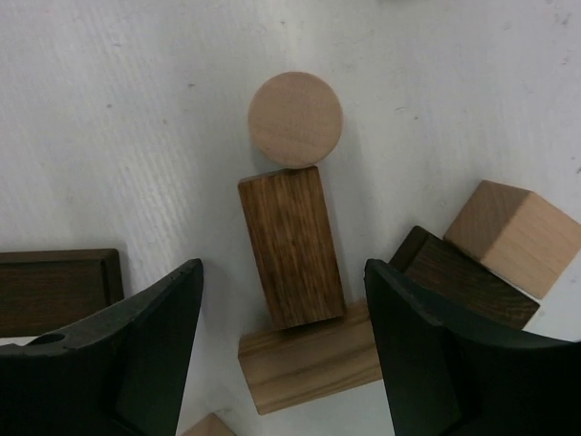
If the brown block located at x=292, y=247 had been mistakenly moved to exactly where the cube located at x=516, y=238 is, which way would it need to go back in the image, left or right?
[1] right [2] left
[2]

With a dark bar growing down from the image's top, would the brown block located at x=292, y=247 stay uncovered longer than the tan block located at x=308, y=363?
[1] yes [2] no
[2]

Is pulling the cylinder located at x=294, y=118 to the right in the photo a way to move it away from the cube located at x=516, y=238?
[1] yes [2] no
[2]

To close the gap between the dark block located at x=475, y=283 and the cylinder located at x=294, y=118 by moving only the dark block located at x=475, y=283, which way should the arm slide it in the image, left or right?
[1] right [2] left
[2]

For an arm entering from the right edge of the camera's view, which of the dark block located at x=475, y=283 or the brown block located at x=292, y=247 is first in line?
[1] the dark block [2] the brown block
[1]

